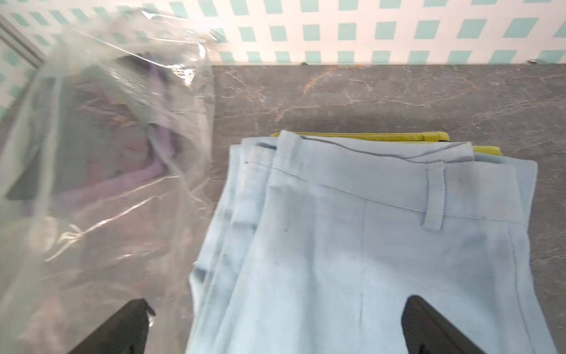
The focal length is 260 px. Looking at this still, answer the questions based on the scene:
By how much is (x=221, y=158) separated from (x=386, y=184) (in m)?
0.278

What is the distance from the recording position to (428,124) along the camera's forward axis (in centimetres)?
39.1

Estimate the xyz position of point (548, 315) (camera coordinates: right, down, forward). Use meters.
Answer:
(0.268, 0.131, 0.279)

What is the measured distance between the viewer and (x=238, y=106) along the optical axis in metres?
0.469

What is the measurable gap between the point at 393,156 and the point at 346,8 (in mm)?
289

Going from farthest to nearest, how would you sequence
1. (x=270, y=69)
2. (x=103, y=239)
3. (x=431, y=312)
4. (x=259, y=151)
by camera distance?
(x=270, y=69)
(x=103, y=239)
(x=259, y=151)
(x=431, y=312)

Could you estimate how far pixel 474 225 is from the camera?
0.661 feet

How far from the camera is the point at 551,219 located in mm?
315

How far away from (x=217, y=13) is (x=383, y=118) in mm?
337

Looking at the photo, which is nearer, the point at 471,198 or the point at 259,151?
the point at 471,198

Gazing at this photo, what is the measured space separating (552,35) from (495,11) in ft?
0.307

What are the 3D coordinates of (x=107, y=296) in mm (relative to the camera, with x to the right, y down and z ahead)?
(-245, 154, 362)

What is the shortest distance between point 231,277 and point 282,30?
0.407 metres

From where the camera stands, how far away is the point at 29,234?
0.428 meters

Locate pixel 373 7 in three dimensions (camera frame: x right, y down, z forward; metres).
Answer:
(0.138, -0.244, 0.406)

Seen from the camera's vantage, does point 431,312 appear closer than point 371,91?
Yes

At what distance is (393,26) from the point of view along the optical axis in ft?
1.395

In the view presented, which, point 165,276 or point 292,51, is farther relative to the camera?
point 292,51

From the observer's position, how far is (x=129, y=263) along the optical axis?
378mm

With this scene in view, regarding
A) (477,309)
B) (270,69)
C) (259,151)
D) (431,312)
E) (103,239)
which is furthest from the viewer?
(270,69)

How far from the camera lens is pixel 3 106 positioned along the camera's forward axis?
614mm

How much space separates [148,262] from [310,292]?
0.270 metres

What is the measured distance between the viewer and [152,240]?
0.386m
